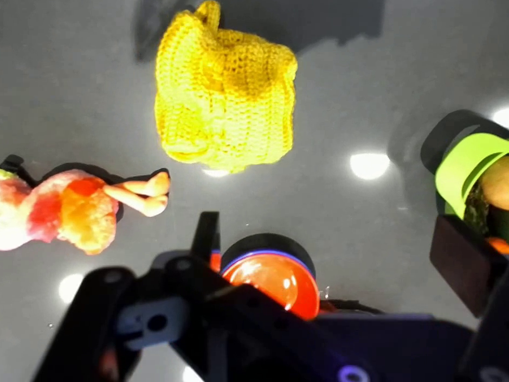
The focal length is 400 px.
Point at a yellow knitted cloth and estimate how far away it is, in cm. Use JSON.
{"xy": [228, 94], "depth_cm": 43.4}
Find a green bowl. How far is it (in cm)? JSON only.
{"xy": [449, 182], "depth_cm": 44.4}
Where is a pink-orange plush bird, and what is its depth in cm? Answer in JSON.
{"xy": [43, 208], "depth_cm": 44.2}
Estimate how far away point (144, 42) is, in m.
0.456
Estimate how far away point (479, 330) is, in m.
0.082
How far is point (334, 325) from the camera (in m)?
0.093
